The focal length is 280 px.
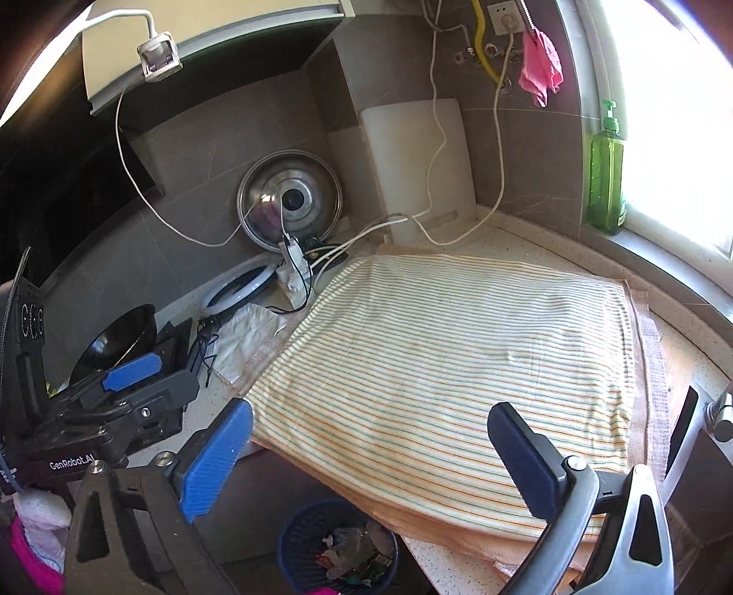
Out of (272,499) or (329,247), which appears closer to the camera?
(272,499)

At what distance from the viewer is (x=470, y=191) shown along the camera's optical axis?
2.285 ft

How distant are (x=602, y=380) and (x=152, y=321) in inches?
32.82

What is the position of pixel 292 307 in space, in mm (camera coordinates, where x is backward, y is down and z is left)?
(-588, -19, 163)

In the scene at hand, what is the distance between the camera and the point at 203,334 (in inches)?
20.95

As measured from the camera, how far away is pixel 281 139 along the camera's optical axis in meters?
0.644

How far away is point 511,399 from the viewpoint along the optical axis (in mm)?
296

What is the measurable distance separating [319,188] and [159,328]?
2.108 feet

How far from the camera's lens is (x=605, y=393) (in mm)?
246

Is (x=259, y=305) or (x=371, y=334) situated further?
(x=259, y=305)

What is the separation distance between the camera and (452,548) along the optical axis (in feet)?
0.664

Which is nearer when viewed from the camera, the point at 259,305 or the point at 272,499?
the point at 272,499

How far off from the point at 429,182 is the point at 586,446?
63.2cm

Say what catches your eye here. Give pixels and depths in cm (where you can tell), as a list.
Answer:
- round dark-blue basket [293,539]: 44.7 cm
- green pump bottle [604,174]
- pink rag [541,68]
- yellow pipe [478,40]
- speckled stone counter [526,247]: 58.4 cm

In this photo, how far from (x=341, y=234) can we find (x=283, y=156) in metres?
0.308

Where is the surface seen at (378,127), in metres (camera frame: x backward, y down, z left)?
(-0.507, -0.405, -0.021)

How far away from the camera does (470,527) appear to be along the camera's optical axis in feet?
0.654

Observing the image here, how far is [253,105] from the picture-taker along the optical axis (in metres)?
0.553
